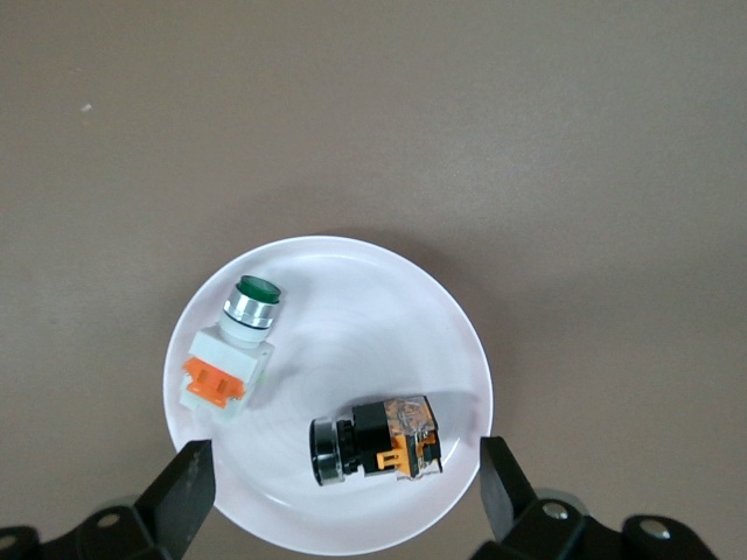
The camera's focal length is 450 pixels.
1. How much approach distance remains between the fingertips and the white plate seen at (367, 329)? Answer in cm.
9.8 centimeters
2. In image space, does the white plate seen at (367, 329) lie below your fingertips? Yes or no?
No
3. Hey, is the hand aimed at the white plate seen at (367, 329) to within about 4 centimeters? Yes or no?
Yes
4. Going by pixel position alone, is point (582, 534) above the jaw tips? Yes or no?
No
